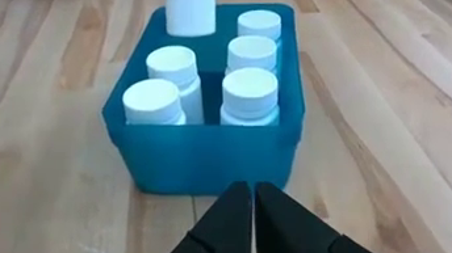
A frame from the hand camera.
- To get the cap located at column 150, row 96 out of the picture by the shortest sideways route, do I slide it left or right?
- left
- After a horizontal mirror of the image, is the bottle located at column 250, row 85 found to the right or left of the cap located at column 150, row 96?
- left
